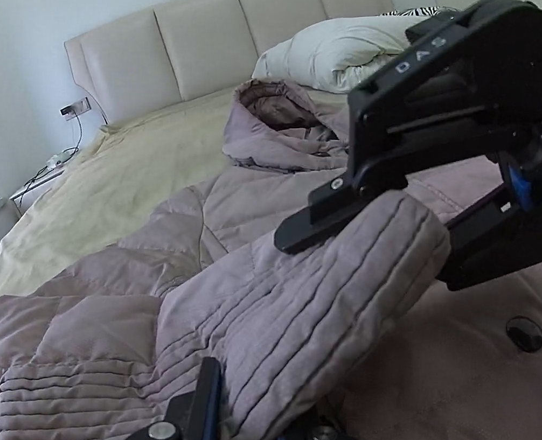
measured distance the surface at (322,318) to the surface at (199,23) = 1688 mm
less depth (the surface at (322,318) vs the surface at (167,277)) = The surface at (322,318)
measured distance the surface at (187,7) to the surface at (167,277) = 1633 mm
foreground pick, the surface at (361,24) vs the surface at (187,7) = The surface at (361,24)
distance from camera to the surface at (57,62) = 1366 mm
